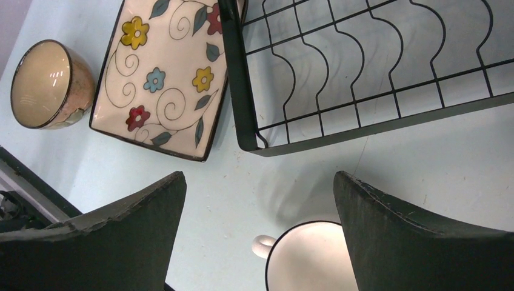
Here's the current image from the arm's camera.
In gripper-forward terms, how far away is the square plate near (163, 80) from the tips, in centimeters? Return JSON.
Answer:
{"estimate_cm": 21}
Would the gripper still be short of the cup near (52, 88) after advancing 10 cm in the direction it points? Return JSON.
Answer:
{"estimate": true}
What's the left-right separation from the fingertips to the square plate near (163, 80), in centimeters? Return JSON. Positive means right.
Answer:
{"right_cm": -13}
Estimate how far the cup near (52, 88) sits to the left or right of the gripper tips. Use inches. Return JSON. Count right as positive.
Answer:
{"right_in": -13}
